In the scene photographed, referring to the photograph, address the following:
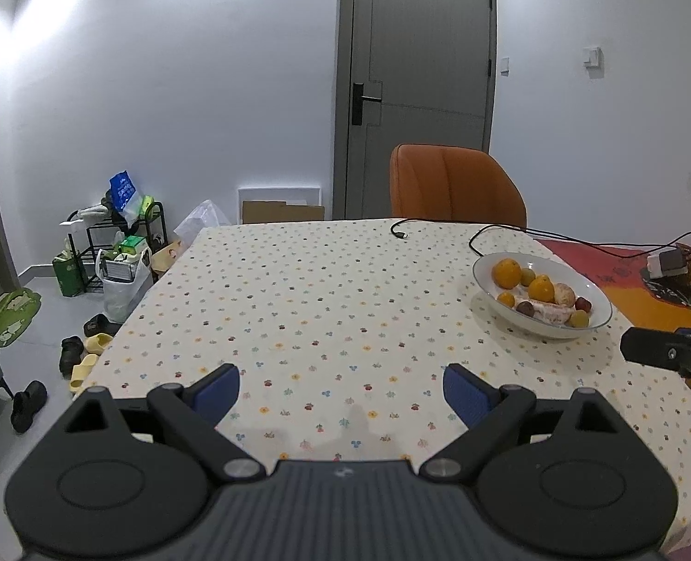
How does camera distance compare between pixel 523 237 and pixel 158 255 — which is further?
pixel 158 255

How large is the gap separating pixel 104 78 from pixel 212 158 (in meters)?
0.921

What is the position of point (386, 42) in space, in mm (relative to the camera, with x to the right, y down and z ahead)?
(218, -1264, 1499)

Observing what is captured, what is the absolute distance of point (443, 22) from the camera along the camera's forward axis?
4.744ft

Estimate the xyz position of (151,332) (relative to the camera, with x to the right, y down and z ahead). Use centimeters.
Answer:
(-22.0, 5.9, 34.4)

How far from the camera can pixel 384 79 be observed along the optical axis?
5.233 ft

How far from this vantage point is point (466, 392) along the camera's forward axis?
11.5cm

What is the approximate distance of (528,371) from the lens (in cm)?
31.3

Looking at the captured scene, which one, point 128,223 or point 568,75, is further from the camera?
point 128,223

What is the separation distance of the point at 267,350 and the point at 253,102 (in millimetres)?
1669

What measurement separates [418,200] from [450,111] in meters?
1.253

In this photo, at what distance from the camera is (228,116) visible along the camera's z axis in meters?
1.617

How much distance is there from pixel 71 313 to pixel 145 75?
4.747 feet

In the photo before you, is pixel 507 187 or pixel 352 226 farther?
pixel 507 187

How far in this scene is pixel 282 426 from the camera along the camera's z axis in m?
0.252

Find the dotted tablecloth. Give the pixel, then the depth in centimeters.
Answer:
(329,301), 42.5 centimeters

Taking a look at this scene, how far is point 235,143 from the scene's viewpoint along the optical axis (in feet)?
5.547

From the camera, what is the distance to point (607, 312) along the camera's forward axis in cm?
34.9
